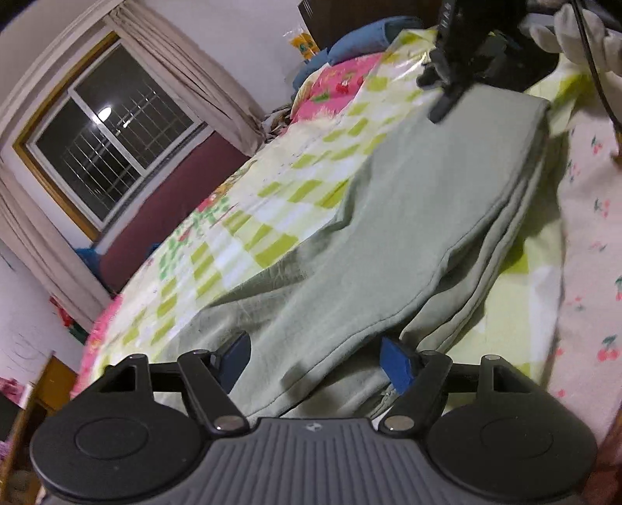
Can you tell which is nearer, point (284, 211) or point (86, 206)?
point (284, 211)

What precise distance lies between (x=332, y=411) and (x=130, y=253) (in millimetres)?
2385

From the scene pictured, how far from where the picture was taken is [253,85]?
2066 mm

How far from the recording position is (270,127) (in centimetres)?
206.3

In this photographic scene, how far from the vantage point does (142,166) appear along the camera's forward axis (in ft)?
6.87

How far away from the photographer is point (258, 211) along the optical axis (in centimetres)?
54.6

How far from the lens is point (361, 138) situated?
51.5 centimetres

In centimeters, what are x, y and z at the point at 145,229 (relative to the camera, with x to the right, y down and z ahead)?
(-133.8, -32.3, 200.0)

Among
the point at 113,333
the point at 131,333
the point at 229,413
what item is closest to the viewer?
the point at 229,413

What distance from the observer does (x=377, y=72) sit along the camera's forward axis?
2.240ft

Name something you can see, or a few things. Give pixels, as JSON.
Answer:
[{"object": "yellow-and-white checked bedspread", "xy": [272, 194]}, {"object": "window", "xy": [113, 132]}]

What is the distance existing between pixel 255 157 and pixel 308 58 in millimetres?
987

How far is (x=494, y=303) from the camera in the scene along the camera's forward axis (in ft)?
0.43

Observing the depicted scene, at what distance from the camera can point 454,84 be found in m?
0.17

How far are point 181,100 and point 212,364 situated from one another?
2546 millimetres

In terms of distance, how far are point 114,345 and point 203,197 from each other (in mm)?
1765

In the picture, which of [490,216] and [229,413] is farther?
[490,216]

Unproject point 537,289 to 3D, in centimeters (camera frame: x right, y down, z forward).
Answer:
(11.1, 0.9, 11.4)
